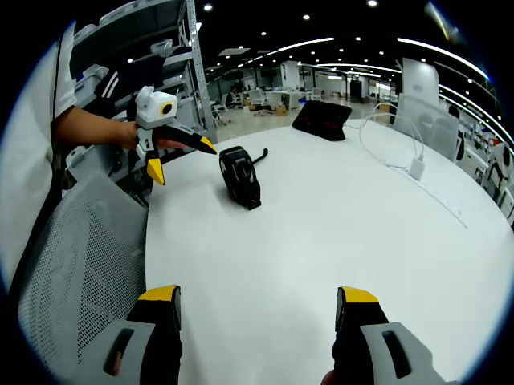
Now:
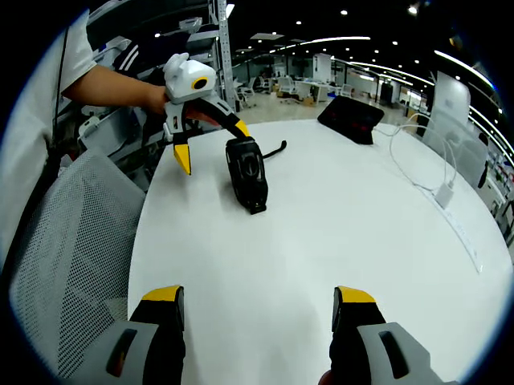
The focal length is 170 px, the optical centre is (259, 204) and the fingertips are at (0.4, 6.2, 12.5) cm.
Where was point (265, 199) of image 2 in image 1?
[259, 196]
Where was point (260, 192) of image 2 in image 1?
[254, 190]
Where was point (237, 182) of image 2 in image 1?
[233, 184]
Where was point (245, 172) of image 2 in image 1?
[240, 174]
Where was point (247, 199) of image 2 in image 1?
[244, 198]
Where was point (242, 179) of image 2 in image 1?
[237, 180]
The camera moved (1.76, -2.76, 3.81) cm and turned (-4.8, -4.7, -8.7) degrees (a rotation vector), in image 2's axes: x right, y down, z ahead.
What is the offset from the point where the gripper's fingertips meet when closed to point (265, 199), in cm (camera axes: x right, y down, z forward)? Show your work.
Match in image 1: (259, 196)
Lens distortion: small
Corrected for the turn = (259, 196) rotated by (4.8, 4.7, 8.7) degrees = (275, 183)
Disparity in y = 183 - 199 = -16 px
Pixels from centre = 183 - 204 = -21 px
Depth = (focal length · move down - pixels from centre · move ahead) / disparity = (170 · (-2.76) - (-21) · 3.81) / (-16) = (-469.2 - (-80.01)) / (-16) = -389.19 / (-16) = 24.3 cm
Right of the camera = (x - centre x) · depth / focal length = (265 - 259) · 24.3 / 170 = 0.9 cm
Down from the camera = (y - centre y) · depth / focal length = (199 - 204) · 24.3 / 170 = -0.7 cm
From the fingertips = (right, down, depth) - fingertips = (0.9, -0.7, 24.3) - (0.4, 6.2, 12.5) = (0.5, -6.9, 11.8) cm
If I closed now, would that point be between the fingertips? no
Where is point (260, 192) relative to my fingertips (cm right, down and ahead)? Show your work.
Match in image 1: (254, 190)
Lens distortion: small
Corrected for the turn = (254, 190) rotated by (4.8, 4.7, 8.7) degrees = (271, 176)
Disparity in y = 176 - 192 = -16 px
Pixels from centre = 176 - 204 = -28 px
Depth = (focal length · move down - pixels from centre · move ahead) / disparity = (170 · (-2.76) - (-28) · 3.81) / (-16) = (-469.2 - (-106.68)) / (-16) = -362.52 / (-16) = 22.7 cm
Right of the camera = (x - centre x) · depth / focal length = (260 - 259) · 22.7 / 170 = 0.1 cm
Down from the camera = (y - centre y) · depth / focal length = (192 - 204) · 22.7 / 170 = -1.6 cm
From the fingertips = (right, down, depth) - fingertips = (0.1, -1.6, 22.7) - (0.4, 6.2, 12.5) = (-0.3, -7.8, 10.2) cm
If I closed now, would that point be between the fingertips? no
